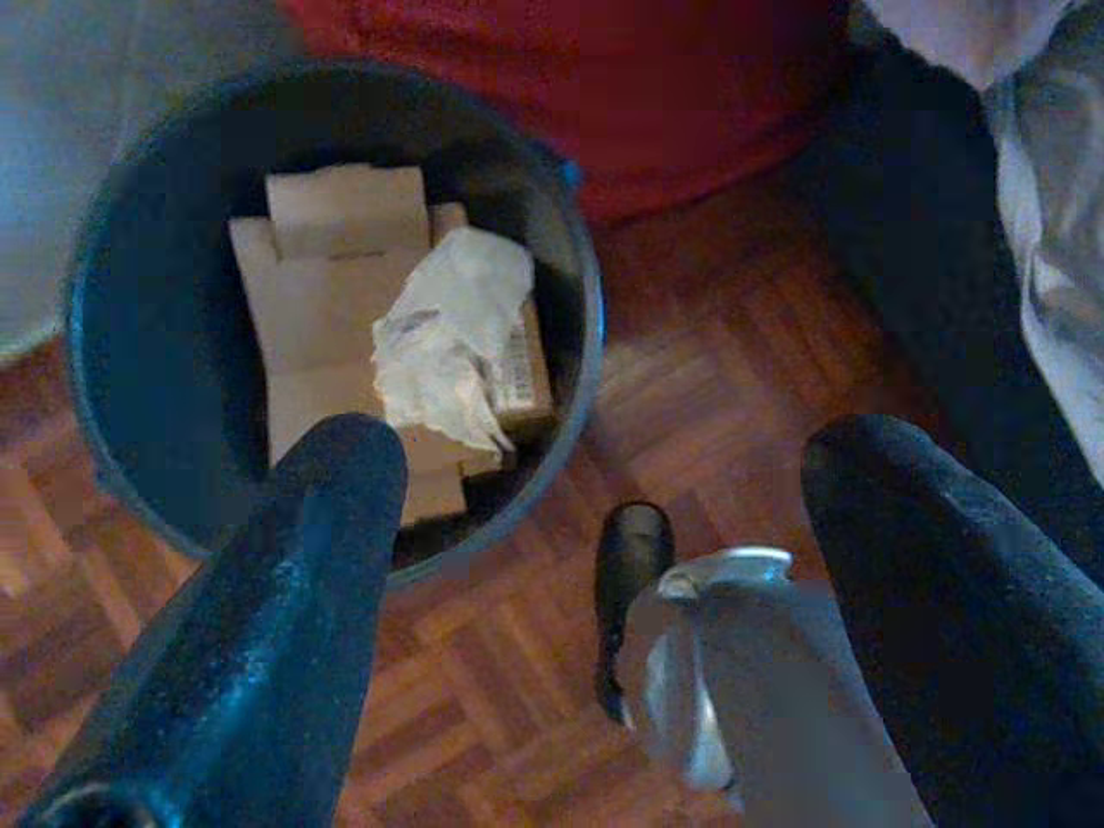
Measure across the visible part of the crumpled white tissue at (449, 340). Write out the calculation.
Actual size ≈ 14.9 cm
Opposite edges: (435, 432), (467, 227)
Size in pixels = √((467 - 435)² + (432 - 227)²) = 207 px
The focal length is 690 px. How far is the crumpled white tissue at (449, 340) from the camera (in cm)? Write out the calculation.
Depth = focal length · actual size / size in pixels = 690 · 14.9 / 207 = 49.7 cm
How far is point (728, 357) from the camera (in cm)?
65.0
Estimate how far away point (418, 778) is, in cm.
62.6
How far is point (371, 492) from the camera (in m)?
0.085
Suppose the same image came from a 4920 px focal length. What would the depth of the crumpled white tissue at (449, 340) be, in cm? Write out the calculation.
Depth = focal length · actual size / size in pixels = 4920 · 14.9 / 207 = 354.1 cm
